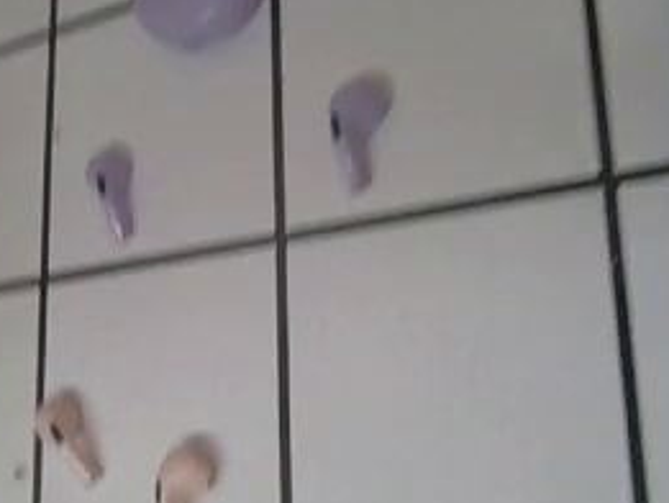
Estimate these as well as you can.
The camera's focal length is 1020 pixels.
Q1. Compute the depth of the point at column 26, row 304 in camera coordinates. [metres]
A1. 0.364

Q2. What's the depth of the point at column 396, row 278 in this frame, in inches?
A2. 11.9

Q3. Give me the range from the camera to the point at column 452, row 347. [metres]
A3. 0.288

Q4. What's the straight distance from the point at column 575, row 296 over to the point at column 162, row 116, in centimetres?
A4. 15.7

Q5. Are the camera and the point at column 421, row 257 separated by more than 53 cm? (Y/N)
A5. N

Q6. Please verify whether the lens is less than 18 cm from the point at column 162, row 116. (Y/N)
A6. N

